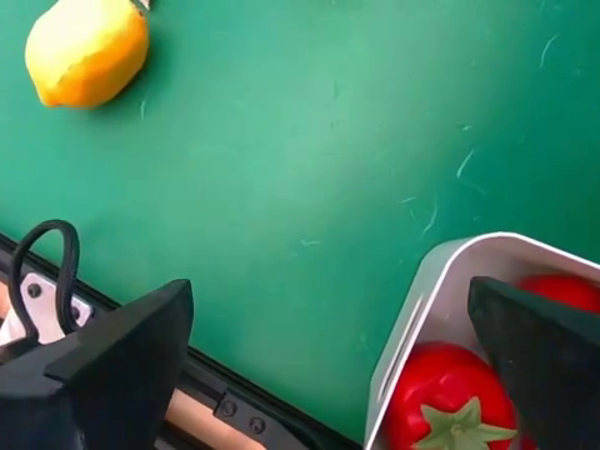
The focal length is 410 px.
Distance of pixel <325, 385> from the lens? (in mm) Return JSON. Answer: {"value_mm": 267}
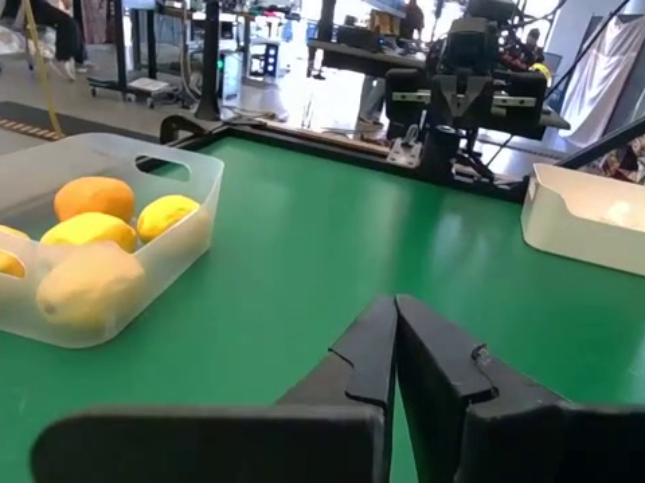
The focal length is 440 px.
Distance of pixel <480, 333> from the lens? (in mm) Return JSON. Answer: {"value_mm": 361}
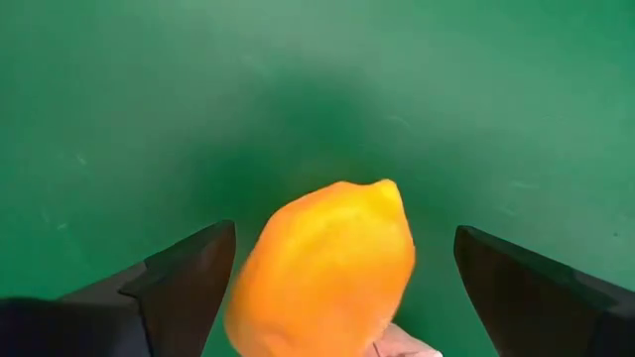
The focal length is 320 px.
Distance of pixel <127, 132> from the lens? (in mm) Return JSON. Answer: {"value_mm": 117}
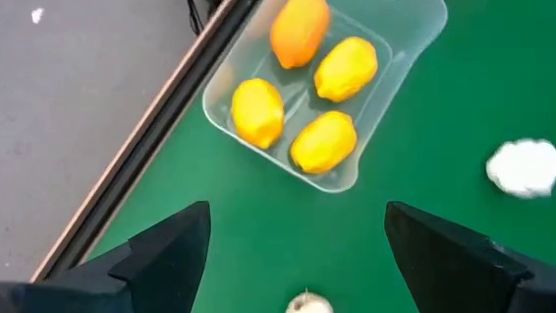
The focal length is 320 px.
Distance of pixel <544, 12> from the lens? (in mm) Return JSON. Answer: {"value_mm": 376}
